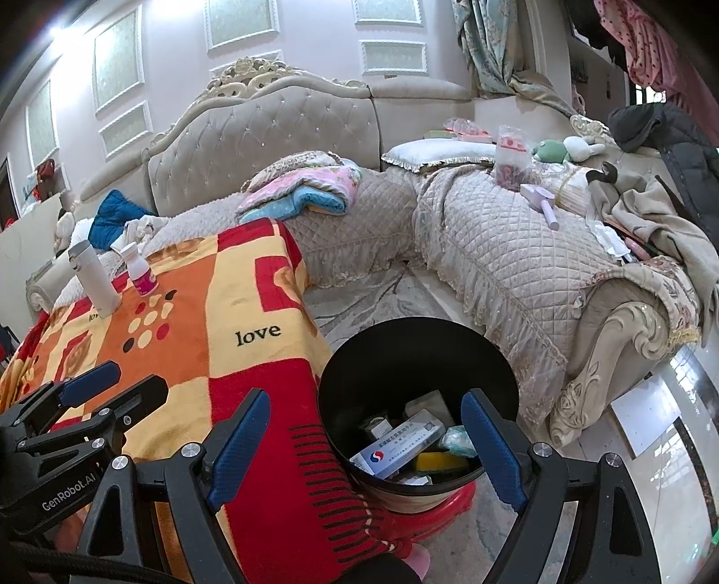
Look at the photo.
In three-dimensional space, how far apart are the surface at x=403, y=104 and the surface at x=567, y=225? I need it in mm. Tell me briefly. Best guess: 1363mm.
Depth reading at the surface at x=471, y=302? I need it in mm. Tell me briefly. Roughly 883mm.
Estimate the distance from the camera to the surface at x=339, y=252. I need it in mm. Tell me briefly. Around 1155mm.
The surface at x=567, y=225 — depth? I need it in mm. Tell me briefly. About 618mm.
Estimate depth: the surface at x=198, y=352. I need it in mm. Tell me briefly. Looks like 291mm.
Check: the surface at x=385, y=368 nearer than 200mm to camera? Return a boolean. false
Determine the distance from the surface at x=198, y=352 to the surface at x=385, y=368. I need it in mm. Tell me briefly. It's about 238mm.
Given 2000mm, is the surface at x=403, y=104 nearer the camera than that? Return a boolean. true
